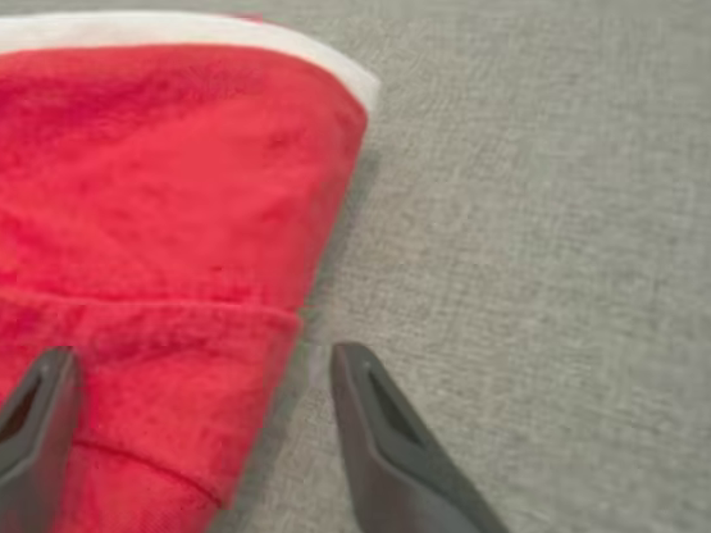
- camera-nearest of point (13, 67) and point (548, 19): point (13, 67)
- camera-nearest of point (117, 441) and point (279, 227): point (117, 441)
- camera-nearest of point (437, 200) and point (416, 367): point (416, 367)
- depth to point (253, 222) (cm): 11.3
